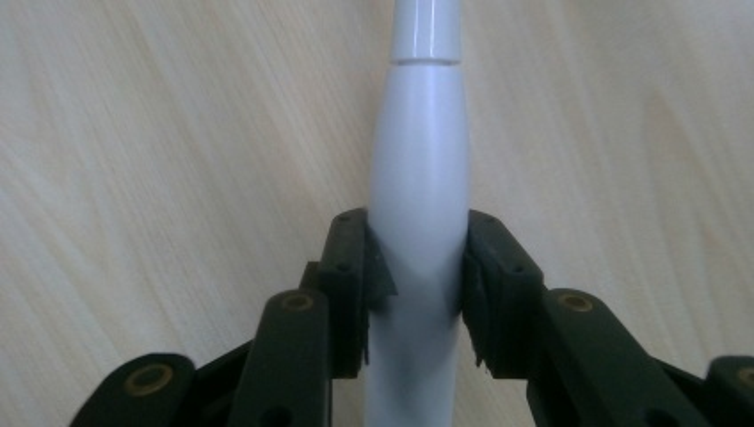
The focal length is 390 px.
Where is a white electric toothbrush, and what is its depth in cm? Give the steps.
Pixel: (418, 168)
Endpoints: (368, 212), (466, 214)
Size in the image = sqrt((466 - 368)^2 + (214 - 212)^2) = 98 px
Real size: about 2.2 cm
Depth = focal length * real size / size in the image = 390 * 2.2 / 98 = 8.8 cm
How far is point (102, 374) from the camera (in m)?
0.140
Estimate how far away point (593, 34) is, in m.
0.137
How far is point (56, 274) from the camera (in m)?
0.136
